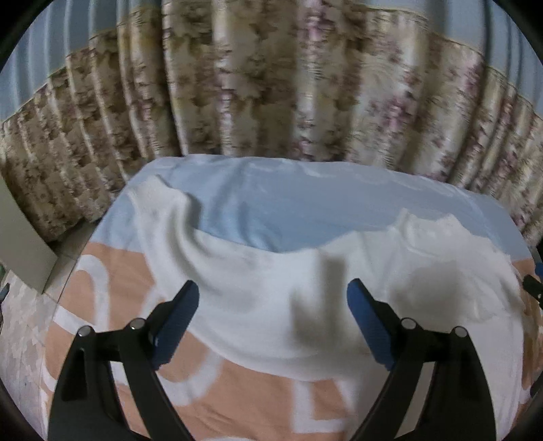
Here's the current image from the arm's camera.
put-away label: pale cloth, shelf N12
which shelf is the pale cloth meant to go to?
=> shelf N12
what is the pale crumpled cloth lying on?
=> the blue and orange bed
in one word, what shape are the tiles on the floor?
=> square
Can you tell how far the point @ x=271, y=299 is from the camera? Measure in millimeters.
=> 192 millimeters
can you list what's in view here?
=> a bed with a blue and orange cover, a pale crumpled cloth, floral curtains, a tiled floor and black gripper fingers.
